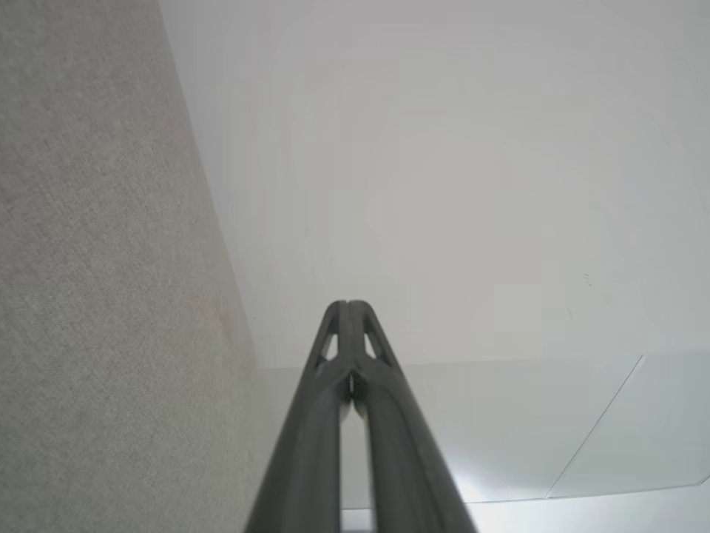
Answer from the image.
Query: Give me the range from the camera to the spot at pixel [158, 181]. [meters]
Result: Maybe 0.271 m.
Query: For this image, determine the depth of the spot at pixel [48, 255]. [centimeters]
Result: Around 16.7 cm.
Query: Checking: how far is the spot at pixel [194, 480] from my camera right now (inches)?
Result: About 12.5 in.
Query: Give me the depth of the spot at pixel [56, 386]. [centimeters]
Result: Close to 17.1 cm.
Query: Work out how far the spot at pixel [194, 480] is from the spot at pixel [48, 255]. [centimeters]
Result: approx 24.6 cm
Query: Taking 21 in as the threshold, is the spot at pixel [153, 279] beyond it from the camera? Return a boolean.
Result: False
